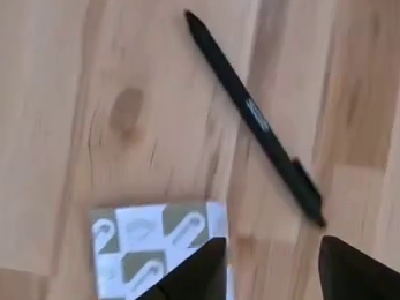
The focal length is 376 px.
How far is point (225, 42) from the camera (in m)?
0.216
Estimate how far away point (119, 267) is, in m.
0.210
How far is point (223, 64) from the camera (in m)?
0.212
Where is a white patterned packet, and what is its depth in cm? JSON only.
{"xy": [157, 257], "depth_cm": 20.9}
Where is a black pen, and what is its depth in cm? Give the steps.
Location: (254, 117)
Edge pixels: (188, 11), (326, 225)
Span in pixels = sqrt((326 - 188)^2 + (225 - 11)^2) = 255 px
Physical span ≈ 14.5 cm
Depth = focal length * physical span / span in pixels = 376 * 14.5 / 255 = 21.4 cm
